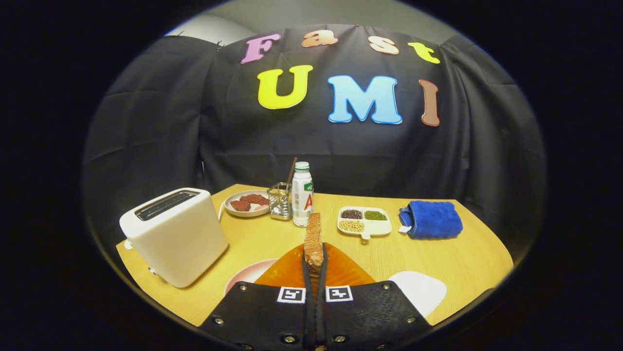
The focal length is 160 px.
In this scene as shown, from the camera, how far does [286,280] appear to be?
7.8cm

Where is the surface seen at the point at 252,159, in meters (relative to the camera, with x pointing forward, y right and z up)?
(0.789, -0.334, 0.135)

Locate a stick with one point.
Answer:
[291,172]

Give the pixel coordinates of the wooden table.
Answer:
[462, 253]

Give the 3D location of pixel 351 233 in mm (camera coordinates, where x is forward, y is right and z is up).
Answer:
(360, 85, -142)

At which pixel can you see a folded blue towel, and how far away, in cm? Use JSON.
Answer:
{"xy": [431, 219], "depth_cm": 31.3}

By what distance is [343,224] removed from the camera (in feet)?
1.311

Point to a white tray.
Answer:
[421, 290]

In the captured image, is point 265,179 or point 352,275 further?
point 265,179

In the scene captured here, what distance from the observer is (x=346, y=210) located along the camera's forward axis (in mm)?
476

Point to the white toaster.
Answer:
(174,234)

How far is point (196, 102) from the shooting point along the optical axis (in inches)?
27.45

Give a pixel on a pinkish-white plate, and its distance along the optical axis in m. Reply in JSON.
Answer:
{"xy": [246, 275], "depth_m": 0.210}

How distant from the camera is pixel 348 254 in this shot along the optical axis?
30.5cm

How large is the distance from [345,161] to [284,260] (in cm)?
66.0

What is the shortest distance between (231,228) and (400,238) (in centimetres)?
45.2

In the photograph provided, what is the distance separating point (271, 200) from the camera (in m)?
0.448

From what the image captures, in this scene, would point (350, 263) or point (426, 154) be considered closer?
point (350, 263)

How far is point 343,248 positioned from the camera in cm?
32.3

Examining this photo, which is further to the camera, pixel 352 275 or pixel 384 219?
pixel 384 219

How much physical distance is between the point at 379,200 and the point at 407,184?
255 mm

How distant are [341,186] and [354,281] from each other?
0.686 meters

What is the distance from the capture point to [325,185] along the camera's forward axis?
76.4 centimetres
